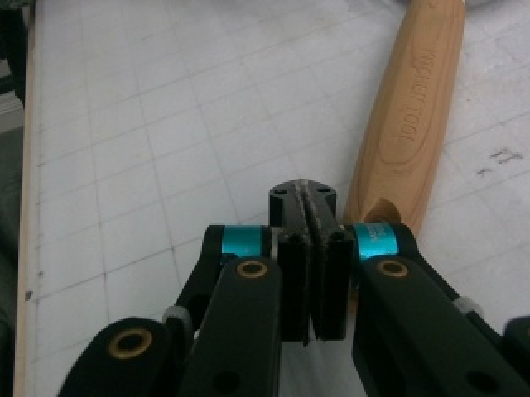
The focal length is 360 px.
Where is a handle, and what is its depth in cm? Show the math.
Pixel: (411, 124)
Endpoints: (375, 102), (446, 121)
Size in the image = √((446 - 375)² + (121 - 102)²) = 73 px
True size ≈ 2.2 cm
Distance from the camera = focal length · true size / size in the image = 360 · 2.2 / 73 = 10.8 cm
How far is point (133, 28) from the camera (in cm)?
18.7
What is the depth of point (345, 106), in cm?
13.7
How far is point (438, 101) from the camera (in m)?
0.111
